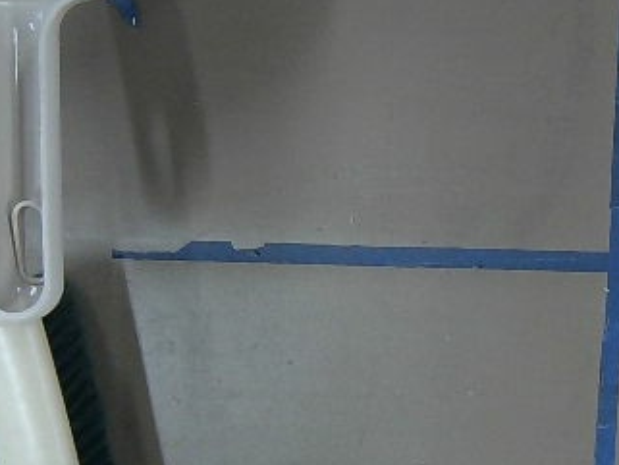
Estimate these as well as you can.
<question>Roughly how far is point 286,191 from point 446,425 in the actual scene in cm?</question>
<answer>The distance is about 14.2 centimeters.</answer>
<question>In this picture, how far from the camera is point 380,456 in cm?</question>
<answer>I'd say 45.6 centimeters.</answer>
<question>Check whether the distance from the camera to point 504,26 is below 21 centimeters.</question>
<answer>No</answer>
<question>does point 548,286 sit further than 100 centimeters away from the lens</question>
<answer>No</answer>
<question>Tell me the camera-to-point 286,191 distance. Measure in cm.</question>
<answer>Roughly 44.4 centimeters.</answer>
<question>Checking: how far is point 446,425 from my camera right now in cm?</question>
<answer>I'd estimate 44.9 centimeters.</answer>
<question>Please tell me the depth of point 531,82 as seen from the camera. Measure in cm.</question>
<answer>Close to 41.7 centimeters.</answer>
